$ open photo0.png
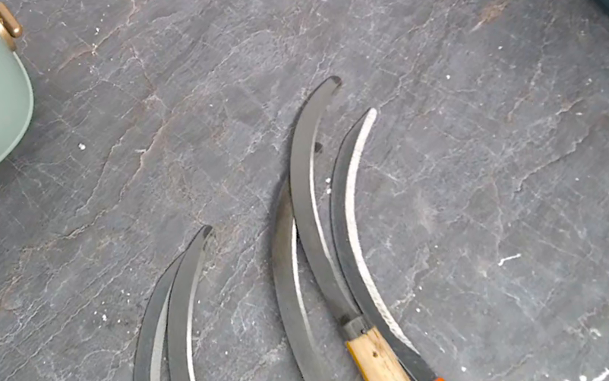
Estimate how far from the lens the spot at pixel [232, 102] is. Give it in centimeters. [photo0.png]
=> About 36.8 cm
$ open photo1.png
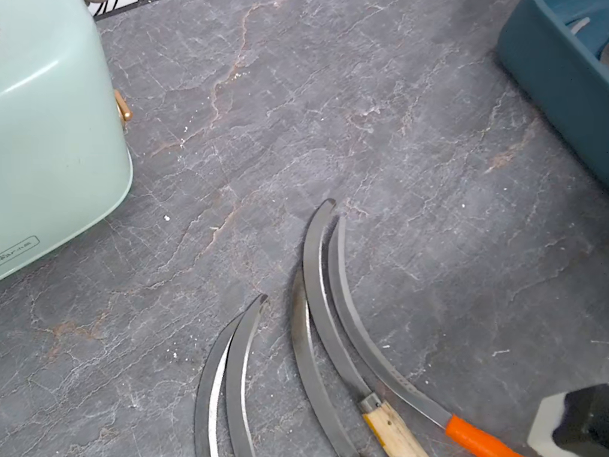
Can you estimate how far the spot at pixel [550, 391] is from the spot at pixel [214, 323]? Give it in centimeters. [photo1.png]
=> About 26.4 cm
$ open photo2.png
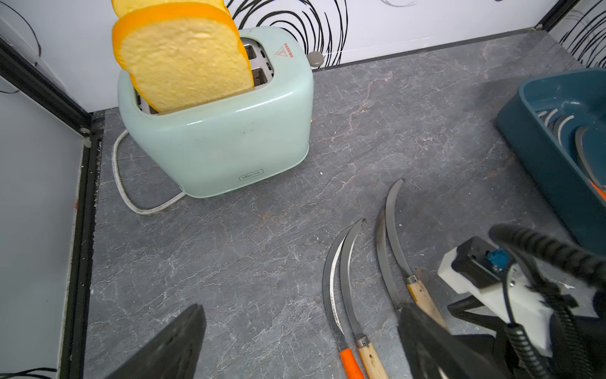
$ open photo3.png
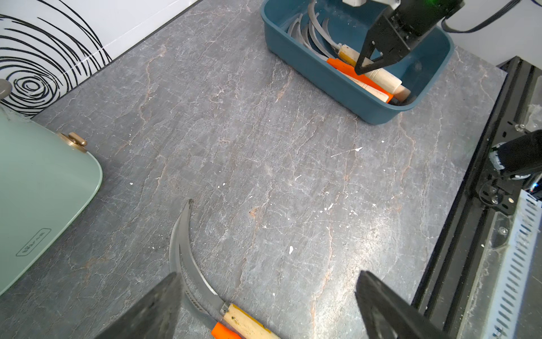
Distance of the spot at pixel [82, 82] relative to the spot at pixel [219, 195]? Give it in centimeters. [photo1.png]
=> About 16.4 cm
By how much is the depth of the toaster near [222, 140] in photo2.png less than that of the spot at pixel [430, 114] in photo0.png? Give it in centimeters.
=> 14.3 cm
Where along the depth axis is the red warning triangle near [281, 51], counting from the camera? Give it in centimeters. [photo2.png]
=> About 26.0 cm
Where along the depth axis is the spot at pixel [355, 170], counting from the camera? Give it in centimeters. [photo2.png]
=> About 39.1 cm
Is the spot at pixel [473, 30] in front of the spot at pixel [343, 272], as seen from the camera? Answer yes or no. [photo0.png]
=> No
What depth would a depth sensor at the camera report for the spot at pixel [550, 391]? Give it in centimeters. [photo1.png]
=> About 36.5 cm
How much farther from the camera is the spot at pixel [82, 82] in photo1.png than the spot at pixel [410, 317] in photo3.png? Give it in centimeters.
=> 14.6 cm
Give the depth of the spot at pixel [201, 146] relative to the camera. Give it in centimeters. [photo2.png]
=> About 24.5 cm
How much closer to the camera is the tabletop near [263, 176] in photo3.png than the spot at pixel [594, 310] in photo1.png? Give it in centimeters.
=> 6.2 cm
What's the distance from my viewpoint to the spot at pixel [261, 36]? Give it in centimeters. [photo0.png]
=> About 38.6 cm
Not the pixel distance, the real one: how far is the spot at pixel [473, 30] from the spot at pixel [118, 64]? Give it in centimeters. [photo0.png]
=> About 26.8 cm
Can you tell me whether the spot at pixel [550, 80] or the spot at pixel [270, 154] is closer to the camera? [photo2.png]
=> The spot at pixel [270, 154]
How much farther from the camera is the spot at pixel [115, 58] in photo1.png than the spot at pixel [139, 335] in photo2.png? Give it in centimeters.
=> 10.8 cm
